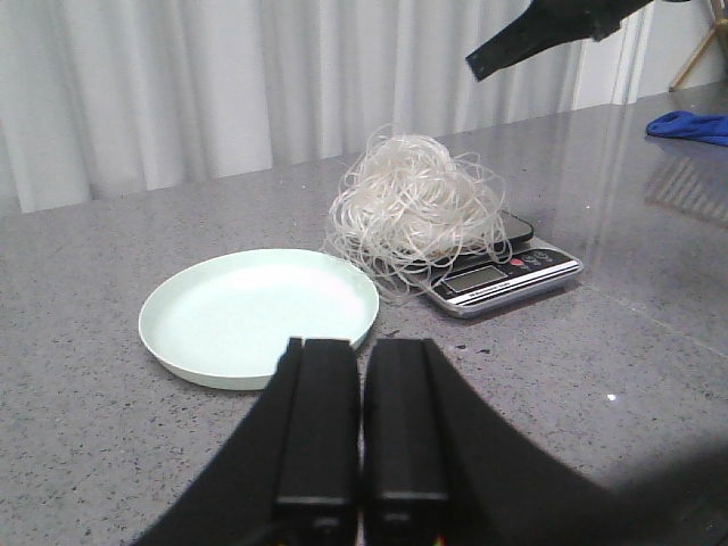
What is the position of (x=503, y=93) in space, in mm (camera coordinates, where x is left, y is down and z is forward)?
(-254, -282, 1027)

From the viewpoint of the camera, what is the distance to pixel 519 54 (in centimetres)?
39.2

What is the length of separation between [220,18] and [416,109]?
36.0 centimetres

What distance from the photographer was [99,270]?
1.764 feet

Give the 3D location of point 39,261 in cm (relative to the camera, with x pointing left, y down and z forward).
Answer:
(32.2, 1.3, 55.6)

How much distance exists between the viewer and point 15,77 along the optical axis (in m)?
0.614

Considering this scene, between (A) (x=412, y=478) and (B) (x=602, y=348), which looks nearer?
(A) (x=412, y=478)

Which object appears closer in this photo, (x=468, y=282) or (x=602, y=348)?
(x=602, y=348)

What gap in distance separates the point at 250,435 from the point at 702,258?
579 mm

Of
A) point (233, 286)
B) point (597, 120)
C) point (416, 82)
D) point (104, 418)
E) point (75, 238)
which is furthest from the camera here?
point (597, 120)

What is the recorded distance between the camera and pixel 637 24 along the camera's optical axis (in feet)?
3.644

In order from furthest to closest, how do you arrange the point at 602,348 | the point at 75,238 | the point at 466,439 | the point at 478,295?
1. the point at 75,238
2. the point at 478,295
3. the point at 602,348
4. the point at 466,439

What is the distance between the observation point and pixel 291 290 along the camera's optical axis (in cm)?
48.7

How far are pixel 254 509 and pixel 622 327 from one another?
43.5cm

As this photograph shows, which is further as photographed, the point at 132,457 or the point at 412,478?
the point at 132,457

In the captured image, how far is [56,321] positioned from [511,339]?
1.197 ft

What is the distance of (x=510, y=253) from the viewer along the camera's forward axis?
0.505 metres

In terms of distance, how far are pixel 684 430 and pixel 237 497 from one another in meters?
0.354

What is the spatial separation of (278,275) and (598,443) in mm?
293

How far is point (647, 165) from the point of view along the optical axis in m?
0.809

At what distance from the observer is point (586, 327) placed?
441 mm

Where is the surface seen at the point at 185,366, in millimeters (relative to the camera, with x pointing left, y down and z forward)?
(125, 83, 390)

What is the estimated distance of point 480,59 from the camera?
0.405 metres
